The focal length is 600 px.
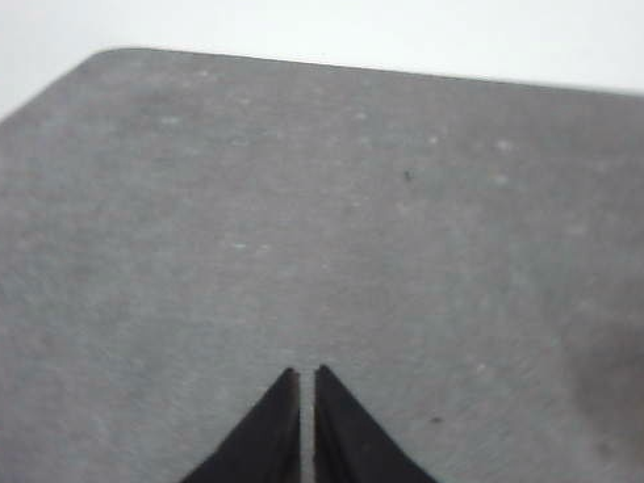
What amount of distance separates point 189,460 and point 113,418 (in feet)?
0.133

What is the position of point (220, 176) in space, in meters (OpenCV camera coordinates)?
(-0.077, -0.049, 0.446)

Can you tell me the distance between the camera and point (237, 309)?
12.64 inches

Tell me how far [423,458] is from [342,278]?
0.412ft

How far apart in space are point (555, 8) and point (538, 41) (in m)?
0.036

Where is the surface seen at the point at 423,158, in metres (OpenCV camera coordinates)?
(0.086, -0.070, 0.504)

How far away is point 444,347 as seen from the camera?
31.0cm

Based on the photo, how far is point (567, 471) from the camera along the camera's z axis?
253 mm

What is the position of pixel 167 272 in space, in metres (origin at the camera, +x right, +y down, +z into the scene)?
(-0.089, 0.018, 0.343)

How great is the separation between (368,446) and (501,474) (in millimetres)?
184

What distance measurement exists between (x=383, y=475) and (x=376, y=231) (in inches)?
12.62

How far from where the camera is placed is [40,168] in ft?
1.425

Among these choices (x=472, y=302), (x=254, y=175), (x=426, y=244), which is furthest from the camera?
(x=254, y=175)

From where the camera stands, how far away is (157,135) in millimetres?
497

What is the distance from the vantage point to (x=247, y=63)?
26.72 inches

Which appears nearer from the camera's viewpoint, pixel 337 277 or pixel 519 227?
pixel 337 277

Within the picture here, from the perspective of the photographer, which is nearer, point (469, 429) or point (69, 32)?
point (469, 429)

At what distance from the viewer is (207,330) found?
305 millimetres

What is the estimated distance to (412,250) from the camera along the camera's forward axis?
38.4 centimetres

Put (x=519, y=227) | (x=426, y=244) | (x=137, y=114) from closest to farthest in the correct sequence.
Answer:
1. (x=426, y=244)
2. (x=519, y=227)
3. (x=137, y=114)

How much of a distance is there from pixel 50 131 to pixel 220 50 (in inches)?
10.40

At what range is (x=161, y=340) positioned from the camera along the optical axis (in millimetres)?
295

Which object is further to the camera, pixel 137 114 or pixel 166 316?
pixel 137 114
